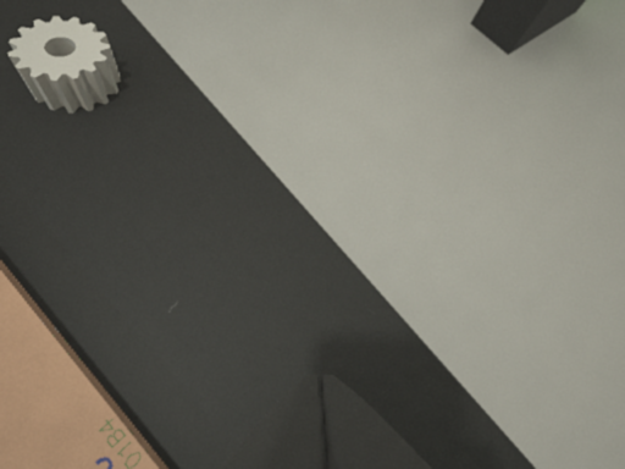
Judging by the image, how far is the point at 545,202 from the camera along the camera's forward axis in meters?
1.305

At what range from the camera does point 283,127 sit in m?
1.246

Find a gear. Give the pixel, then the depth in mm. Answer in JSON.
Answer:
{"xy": [70, 73], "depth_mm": 154}

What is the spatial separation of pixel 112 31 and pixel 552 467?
1.209m

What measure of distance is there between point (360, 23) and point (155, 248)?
1.645 m

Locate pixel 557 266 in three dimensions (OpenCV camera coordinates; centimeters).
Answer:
(75.5, 10.0, 119.9)

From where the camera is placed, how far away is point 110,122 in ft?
0.553

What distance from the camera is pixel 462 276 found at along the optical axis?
44.28 inches

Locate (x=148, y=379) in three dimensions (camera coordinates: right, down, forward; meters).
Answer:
(-0.054, 0.048, 0.129)

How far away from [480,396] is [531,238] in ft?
1.762

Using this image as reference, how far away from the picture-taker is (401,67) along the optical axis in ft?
4.820

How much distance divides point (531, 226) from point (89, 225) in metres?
1.356

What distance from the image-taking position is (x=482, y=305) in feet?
3.594

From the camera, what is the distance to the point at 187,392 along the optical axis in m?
0.129

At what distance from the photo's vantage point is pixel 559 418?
0.996 meters

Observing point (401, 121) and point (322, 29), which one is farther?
point (322, 29)

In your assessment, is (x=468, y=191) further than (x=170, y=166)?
Yes

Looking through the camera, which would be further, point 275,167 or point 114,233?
point 275,167
